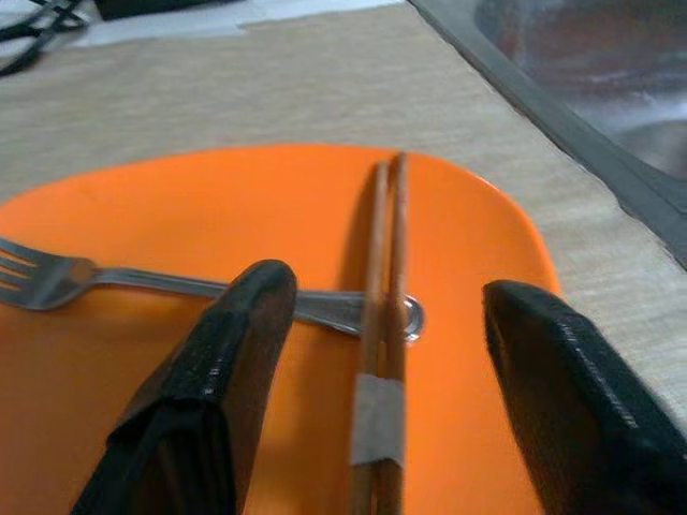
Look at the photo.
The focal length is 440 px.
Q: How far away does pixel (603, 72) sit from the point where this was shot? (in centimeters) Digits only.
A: 51.7
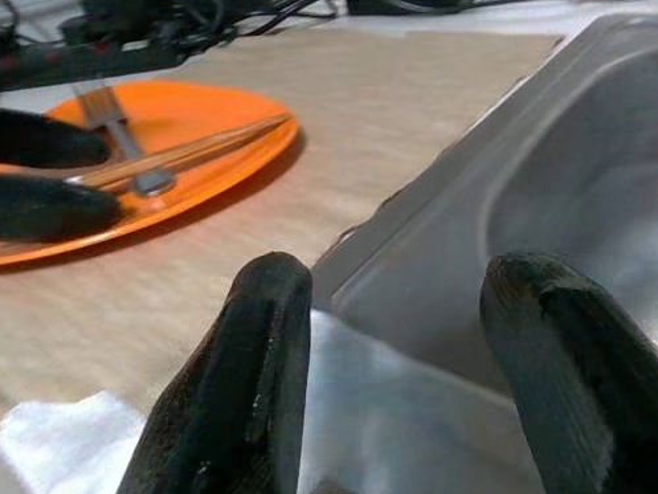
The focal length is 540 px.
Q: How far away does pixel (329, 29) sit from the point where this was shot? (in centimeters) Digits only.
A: 53.7
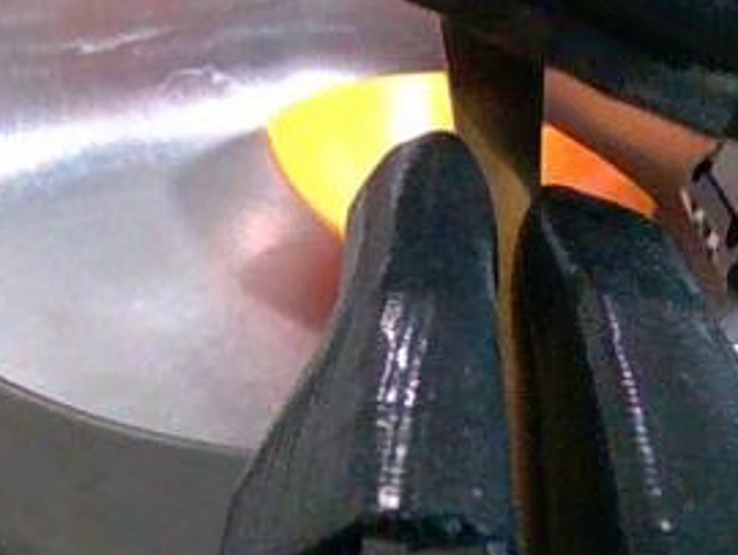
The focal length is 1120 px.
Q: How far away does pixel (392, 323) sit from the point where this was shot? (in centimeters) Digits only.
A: 7.0
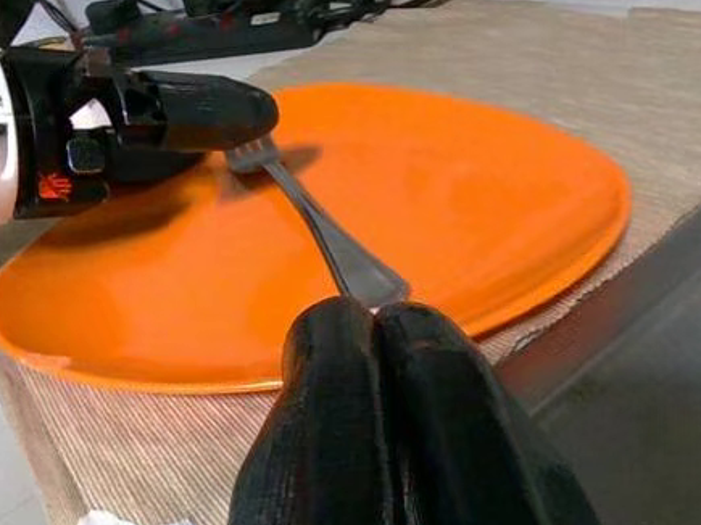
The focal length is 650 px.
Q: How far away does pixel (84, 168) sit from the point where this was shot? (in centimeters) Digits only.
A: 24.1
